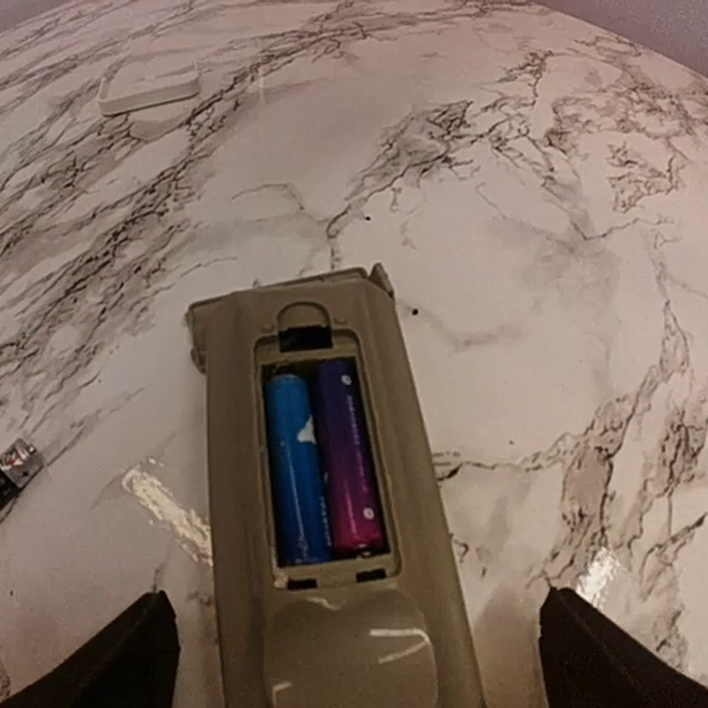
1. Where would you grab the remote control located at (233, 487), its left or right side, to pull it in toward the middle of the image?
1) right
2) left
1) right
2. Would cropping away the left half of this picture keep the remote control located at (233, 487) in view?
1) yes
2) no
2) no
